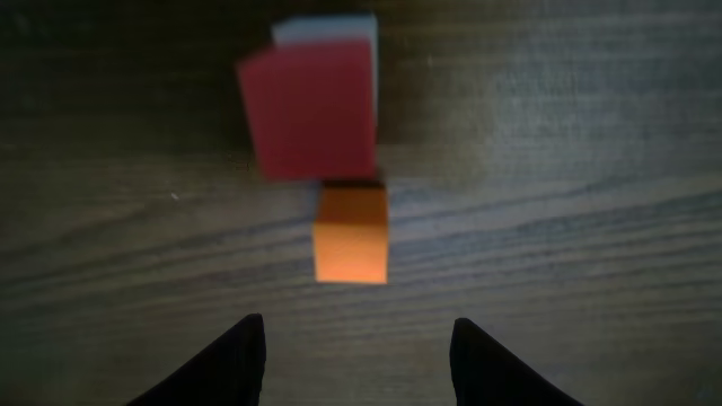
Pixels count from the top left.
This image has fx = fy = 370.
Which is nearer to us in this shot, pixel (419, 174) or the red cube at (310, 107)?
It looks like the red cube at (310, 107) is nearer.
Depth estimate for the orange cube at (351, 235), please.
It's roughly 12.3 cm from the lens.
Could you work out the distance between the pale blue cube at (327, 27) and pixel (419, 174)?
About 6.1 cm.
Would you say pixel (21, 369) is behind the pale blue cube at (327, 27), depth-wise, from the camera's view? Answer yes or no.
Yes.
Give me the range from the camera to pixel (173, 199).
About 15.0 cm from the camera.
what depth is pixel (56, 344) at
Maybe 20.6 cm.
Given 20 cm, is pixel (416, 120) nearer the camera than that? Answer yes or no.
Yes.
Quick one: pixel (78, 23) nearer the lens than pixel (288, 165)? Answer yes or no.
No.
